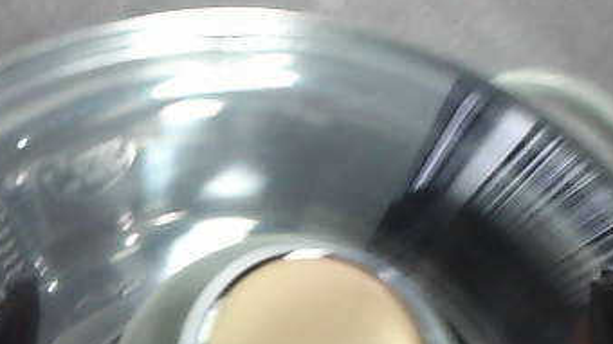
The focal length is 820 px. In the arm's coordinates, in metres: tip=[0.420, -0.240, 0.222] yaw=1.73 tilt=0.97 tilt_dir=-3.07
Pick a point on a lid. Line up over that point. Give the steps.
Lid: pixel (311, 253)
Spot straight below the gripper: (304, 341)
Offset right in the image ≈ 0.001 m
Offset up in the image ≈ 0.017 m
Image right, in the arm's axes = (cos(yaw), sin(yaw)) = (cos(1.73), sin(1.73)) = (-0.159, 0.987)
Image up, in the arm's axes = (-sin(yaw), cos(yaw)) = (-0.987, -0.159)
Move = offset right × image right + offset up × image up = 0.001 × (-0.159, 0.987) + 0.017 × (-0.987, -0.159) = (-0.017, -0.002) m
Target = tip + move = (0.420, -0.240) + (-0.017, -0.002) = (0.403, -0.242) m
Distance to move = √((-0.017)² + (-0.002)²) = 0.017 m
Lined up before the move (within 0.02 m)? 0.017 < 0.02, so yes
